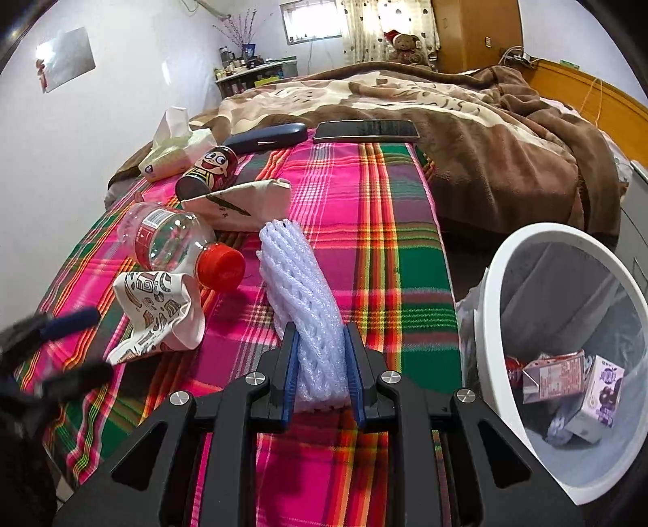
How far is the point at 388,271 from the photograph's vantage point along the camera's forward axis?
6.41 inches

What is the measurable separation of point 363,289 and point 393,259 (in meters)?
0.033

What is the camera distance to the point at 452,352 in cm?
11.8

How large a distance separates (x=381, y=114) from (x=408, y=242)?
0.470 m

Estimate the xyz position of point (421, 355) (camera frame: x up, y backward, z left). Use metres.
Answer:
(-0.047, -0.121, -0.056)

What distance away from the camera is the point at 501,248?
0.149 meters

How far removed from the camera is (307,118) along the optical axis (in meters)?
0.498

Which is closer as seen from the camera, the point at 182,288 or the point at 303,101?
the point at 182,288

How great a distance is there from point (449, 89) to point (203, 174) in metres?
1.180

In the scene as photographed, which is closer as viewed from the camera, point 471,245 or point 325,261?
point 325,261

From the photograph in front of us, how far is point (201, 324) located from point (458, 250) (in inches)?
25.24

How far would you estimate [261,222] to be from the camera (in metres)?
0.192

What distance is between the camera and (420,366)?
117 millimetres

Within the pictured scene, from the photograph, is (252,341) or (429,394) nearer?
(429,394)

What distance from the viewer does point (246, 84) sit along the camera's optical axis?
191.1 cm

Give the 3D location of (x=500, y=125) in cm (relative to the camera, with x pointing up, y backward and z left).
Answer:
(35.6, -41.4, -45.2)

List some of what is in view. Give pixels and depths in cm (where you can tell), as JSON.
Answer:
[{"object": "tissue pack", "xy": [174, 149], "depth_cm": 34.8}, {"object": "dark blue case", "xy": [265, 138], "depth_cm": 34.1}, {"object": "clear plastic bottle", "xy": [170, 239]}, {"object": "cartoon-printed can", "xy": [210, 170], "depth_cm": 24.7}, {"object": "plaid blanket", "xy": [384, 227], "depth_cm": 19.3}, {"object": "brown blanket", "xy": [486, 133], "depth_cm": 43.2}]

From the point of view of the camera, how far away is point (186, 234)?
153 millimetres
